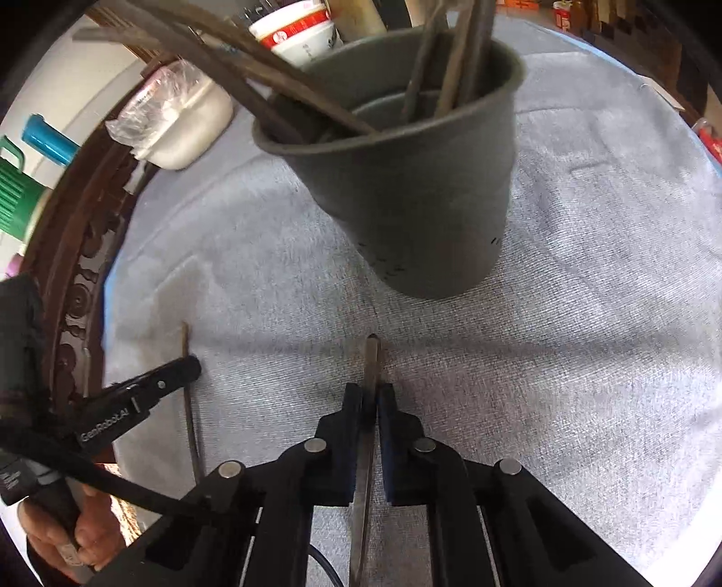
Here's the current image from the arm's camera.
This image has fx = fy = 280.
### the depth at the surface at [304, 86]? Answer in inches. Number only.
2.6

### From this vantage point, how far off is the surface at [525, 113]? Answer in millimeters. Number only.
142

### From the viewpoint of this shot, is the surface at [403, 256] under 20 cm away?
yes

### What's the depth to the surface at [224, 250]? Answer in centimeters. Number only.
20.3

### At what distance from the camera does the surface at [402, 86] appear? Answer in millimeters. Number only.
82

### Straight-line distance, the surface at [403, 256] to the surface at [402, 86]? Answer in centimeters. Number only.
7.3

